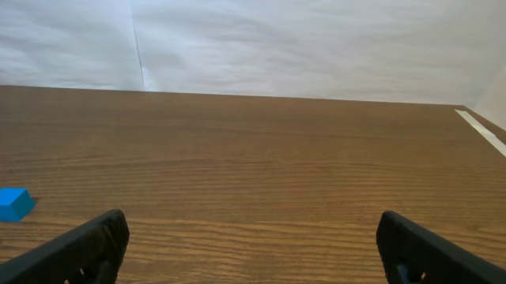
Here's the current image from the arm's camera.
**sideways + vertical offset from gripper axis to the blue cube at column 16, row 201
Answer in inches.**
Left: 10.5 in and down: 4.7 in.

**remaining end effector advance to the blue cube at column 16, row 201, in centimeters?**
Roughly 14.6 cm.

